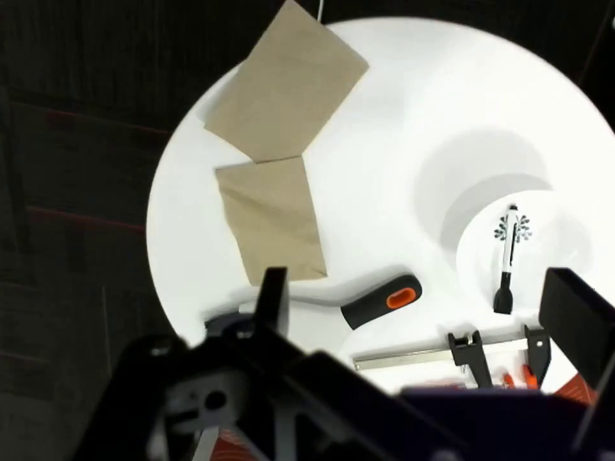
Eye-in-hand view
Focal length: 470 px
Depth to the marker at 509,250, please. A rough figure will do.
507 mm

Estimate the distance between the camera and the spot at 379,37. A rough figure will do.
471 mm

Less than 1000 mm from the camera: is that where the spot at 321,223 is?
Yep

distance camera the spot at 263,177
A rough figure will do.
545 mm

What's the distance from my viewpoint to the spot at 200,378? A rough figure will do.
111 mm

Estimate how far from the lens the spot at 184,31 is. A rough figure will do.
1182 mm

